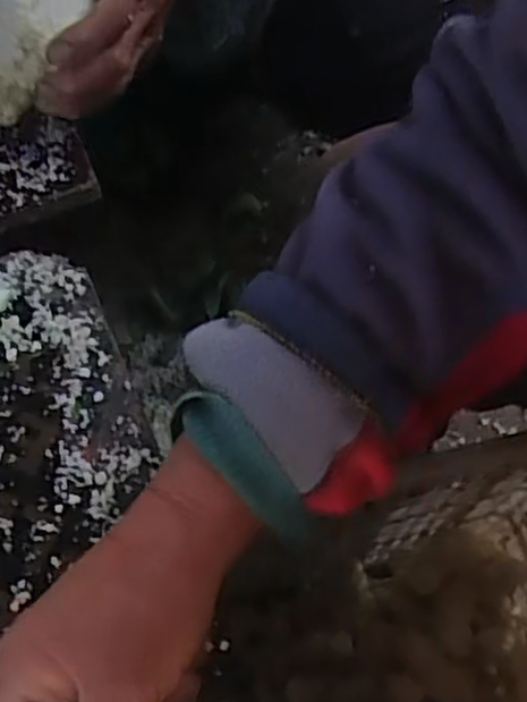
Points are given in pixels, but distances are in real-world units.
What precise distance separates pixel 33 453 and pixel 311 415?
212mm

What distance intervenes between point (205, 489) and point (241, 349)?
52mm

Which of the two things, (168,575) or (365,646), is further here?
(365,646)

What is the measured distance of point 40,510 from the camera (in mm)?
412

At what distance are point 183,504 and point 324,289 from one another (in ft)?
0.304

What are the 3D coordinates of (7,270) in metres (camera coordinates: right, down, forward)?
(-0.161, -0.050, 0.493)

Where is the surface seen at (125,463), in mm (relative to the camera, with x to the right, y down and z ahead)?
(-77, 62, 433)

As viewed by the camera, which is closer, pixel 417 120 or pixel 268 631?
pixel 417 120

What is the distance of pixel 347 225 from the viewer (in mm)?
304

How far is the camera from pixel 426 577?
2.317 ft

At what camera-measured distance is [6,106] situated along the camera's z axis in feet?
1.601

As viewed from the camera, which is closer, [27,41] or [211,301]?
[27,41]

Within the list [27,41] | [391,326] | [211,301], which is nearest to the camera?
[391,326]

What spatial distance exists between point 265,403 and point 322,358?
2.6cm

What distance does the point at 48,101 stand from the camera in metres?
0.481

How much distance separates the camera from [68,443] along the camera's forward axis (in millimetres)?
436

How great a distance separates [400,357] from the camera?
297 millimetres

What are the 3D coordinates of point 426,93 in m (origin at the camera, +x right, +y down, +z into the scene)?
(0.061, -0.096, 0.318)

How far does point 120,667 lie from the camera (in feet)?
0.840

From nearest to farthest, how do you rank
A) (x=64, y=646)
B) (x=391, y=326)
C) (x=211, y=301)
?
1. (x=64, y=646)
2. (x=391, y=326)
3. (x=211, y=301)

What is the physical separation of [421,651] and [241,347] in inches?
19.47

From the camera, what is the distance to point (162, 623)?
26.4cm

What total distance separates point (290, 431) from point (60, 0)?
0.318 m
